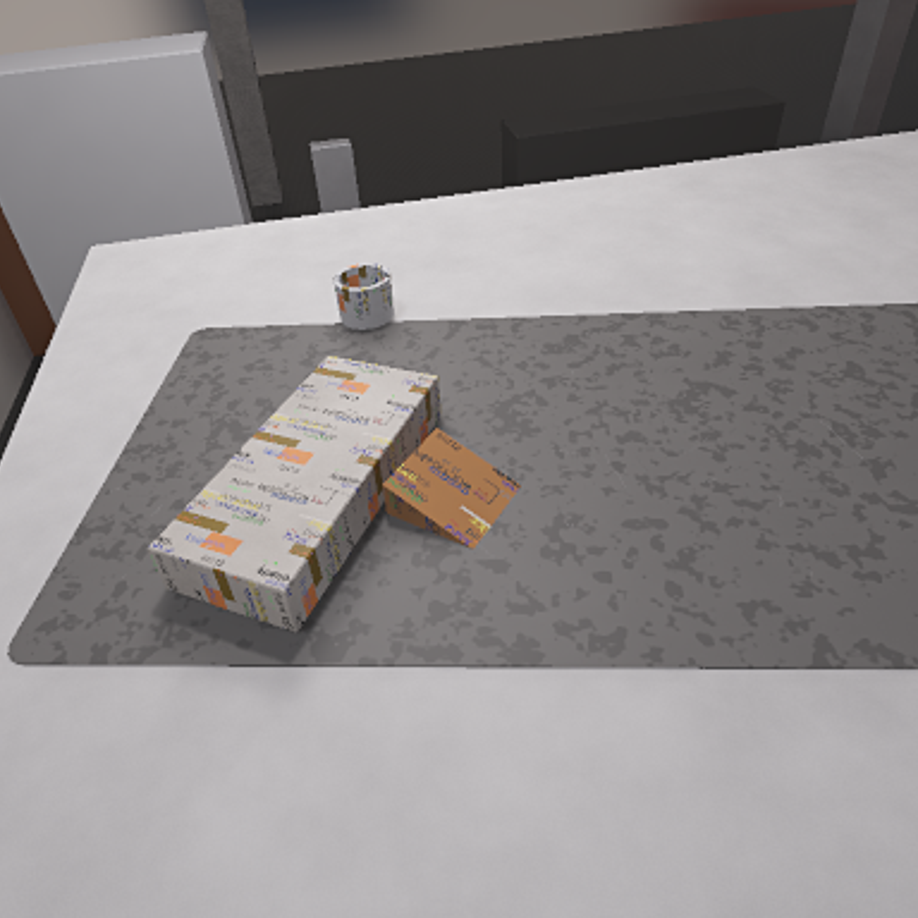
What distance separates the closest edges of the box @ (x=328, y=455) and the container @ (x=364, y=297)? 3.3 inches
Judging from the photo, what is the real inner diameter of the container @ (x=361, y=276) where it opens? 1.4 inches
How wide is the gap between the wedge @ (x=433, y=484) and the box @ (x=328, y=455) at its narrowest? 0.2 inches
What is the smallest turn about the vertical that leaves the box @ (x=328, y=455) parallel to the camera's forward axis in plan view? 24 deg
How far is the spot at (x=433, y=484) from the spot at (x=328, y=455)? 2.3 inches
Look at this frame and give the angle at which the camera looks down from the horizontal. 41 deg
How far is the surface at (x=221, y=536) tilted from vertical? 90 deg
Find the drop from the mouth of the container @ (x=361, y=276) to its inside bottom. 1.1 inches
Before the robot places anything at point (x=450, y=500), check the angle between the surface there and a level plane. 22 deg
